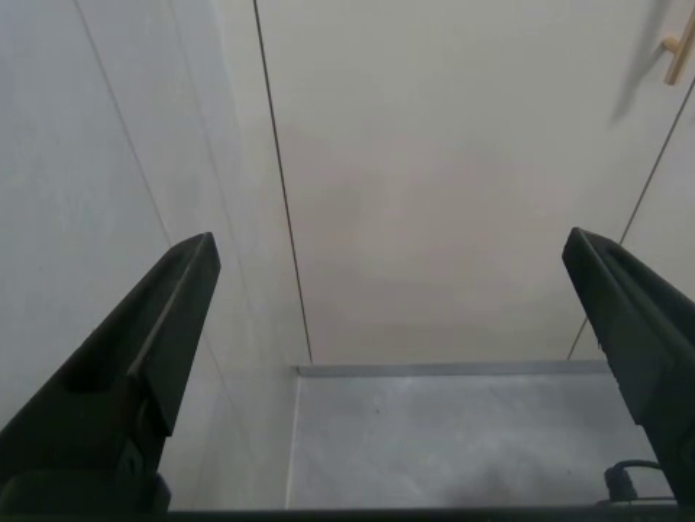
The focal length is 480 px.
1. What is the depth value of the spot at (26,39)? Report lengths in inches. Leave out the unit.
7.2
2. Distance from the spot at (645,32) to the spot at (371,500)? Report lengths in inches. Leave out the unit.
25.4
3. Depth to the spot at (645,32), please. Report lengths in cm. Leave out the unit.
38.0
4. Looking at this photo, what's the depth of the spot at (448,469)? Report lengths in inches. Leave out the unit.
27.4
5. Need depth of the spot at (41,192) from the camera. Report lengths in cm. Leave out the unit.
18.8
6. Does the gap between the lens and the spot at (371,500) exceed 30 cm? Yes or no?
yes
